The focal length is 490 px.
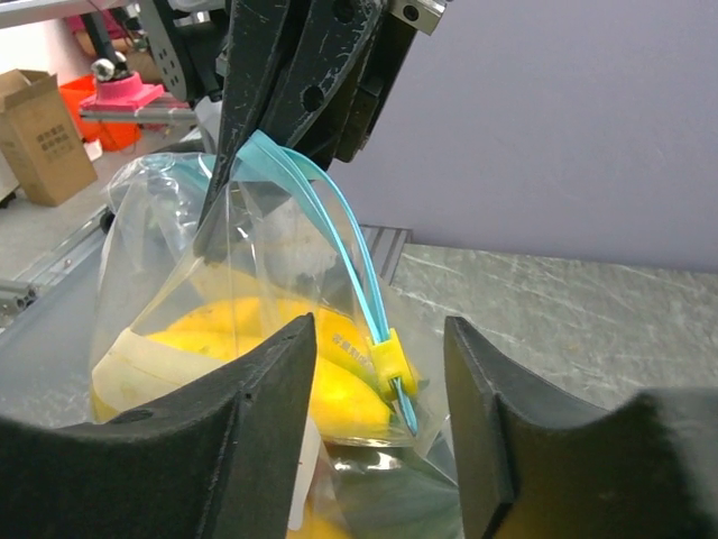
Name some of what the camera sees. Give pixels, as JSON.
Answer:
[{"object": "yellow slider", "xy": [387, 357]}]

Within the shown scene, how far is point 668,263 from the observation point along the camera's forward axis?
2.357 ft

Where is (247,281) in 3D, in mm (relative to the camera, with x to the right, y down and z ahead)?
(-43, 5, 192)

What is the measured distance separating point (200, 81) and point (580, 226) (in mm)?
563

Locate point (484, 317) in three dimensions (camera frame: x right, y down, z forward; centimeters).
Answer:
(17.1, 6.5, 65.1)

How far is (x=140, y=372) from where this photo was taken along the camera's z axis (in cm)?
20.6

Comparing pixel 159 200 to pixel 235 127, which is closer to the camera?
pixel 235 127

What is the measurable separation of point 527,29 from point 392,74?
466 millimetres

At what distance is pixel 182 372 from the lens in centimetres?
19.7

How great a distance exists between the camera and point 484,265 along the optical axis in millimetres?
737

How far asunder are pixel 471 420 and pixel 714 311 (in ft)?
2.304

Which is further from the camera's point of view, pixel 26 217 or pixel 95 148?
pixel 95 148

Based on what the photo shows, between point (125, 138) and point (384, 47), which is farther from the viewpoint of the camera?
point (125, 138)

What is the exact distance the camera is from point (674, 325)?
0.609m

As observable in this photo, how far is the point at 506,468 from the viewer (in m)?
0.067

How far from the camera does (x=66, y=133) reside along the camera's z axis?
263.7cm

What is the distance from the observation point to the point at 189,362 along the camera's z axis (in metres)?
0.196

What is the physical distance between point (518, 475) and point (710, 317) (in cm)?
71.8
